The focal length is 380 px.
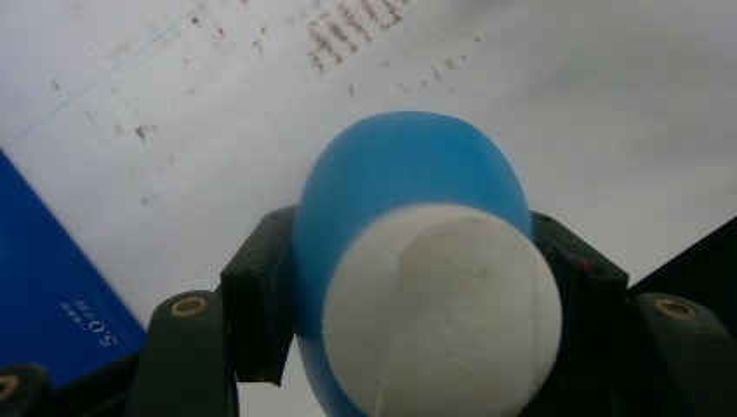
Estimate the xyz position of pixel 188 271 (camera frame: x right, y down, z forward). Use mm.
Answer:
(-115, 40, 239)

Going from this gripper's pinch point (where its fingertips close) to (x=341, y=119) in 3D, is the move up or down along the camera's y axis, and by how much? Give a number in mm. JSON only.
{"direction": "up", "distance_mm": 63}

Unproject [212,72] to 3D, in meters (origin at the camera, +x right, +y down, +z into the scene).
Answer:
(-0.096, -0.084, 0.230)

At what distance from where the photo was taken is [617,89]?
0.235 metres

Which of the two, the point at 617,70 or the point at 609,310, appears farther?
the point at 617,70

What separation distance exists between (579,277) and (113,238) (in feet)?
0.854

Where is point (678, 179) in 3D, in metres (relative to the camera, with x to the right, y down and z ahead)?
(0.198, -0.019, 0.239)

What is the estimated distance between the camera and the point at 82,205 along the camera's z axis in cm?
23.5

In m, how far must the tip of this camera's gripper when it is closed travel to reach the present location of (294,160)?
0.139

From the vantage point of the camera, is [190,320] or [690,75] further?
[690,75]

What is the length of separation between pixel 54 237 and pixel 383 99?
0.216 m

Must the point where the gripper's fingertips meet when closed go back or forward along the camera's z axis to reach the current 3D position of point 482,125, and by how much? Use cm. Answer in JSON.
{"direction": "forward", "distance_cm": 12.2}

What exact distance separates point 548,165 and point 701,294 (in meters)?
0.137

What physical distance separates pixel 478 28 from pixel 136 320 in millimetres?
284

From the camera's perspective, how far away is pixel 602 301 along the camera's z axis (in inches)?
2.79

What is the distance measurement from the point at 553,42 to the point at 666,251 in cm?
15.3

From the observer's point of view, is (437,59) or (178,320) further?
(437,59)

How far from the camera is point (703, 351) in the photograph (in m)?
0.057

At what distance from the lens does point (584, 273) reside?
72mm

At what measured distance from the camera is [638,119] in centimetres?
23.6

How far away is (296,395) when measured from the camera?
247mm

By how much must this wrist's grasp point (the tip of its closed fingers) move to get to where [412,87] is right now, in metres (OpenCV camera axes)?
(0.018, -0.083, 0.120)

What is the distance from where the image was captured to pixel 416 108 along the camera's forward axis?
0.768ft

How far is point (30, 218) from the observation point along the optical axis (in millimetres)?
219

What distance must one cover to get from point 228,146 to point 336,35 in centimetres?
9.5
